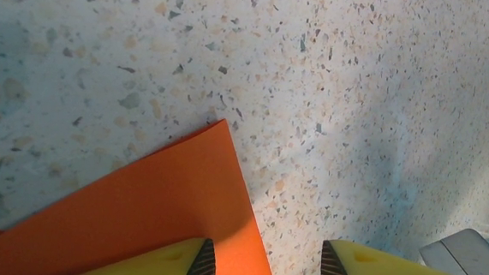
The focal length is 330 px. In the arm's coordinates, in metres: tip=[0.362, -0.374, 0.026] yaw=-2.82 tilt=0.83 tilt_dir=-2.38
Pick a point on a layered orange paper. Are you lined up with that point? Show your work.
Layered orange paper: at (183, 192)
Where the gripper would land if lowered straight down: (235, 237)
Gap right in the image: about -0.018 m
Gap up in the image: about 0.019 m
Image right, in the arm's axes = (cos(yaw), sin(yaw)) = (cos(-2.82), sin(-2.82)) = (-0.949, -0.316)
Image up, in the arm's axes = (-sin(yaw), cos(yaw)) = (0.316, -0.949)
Move = gap right * image right + gap up * image up = -0.018 * (-0.949, -0.316) + 0.019 * (0.316, -0.949) = (0.023, -0.012) m
New position = tip + move = (0.362, -0.374) + (0.023, -0.012) = (0.385, -0.386) m
Distance to move = sqrt(0.023^2 + (-0.012)^2) = 0.026 m
Lined up (within 0.02 m)? 0.026 >= 0.02, so no
